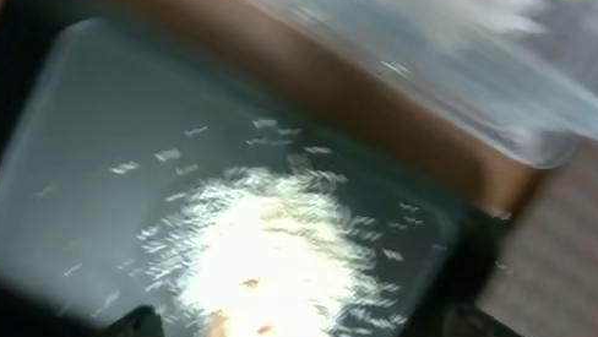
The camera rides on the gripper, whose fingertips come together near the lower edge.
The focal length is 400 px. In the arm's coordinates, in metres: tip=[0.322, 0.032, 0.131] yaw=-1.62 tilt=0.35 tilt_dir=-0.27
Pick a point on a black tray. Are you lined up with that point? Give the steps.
Black tray: pixel (16, 147)
Where the gripper would land: (280, 217)
Gap right in the picture ≈ -0.146 m
Gap up in the picture ≈ 0.039 m
Picture right, in the arm's axes = (cos(yaw), sin(yaw)) = (cos(-1.62), sin(-1.62)) = (-0.049, -0.999)
Picture up, in the arm's axes = (-sin(yaw), cos(yaw)) = (0.999, -0.049)
Move = gap right × picture right + gap up × picture up = -0.146 × (-0.049, -0.999) + 0.039 × (0.999, -0.049) = (0.046, 0.144) m
Target = tip + move = (0.322, 0.032) + (0.046, 0.144) = (0.368, 0.176) m
Length of the move = √(0.046² + 0.144²) = 0.151 m
Lined up (within 0.02 m)? 0.151 ≥ 0.02, so no
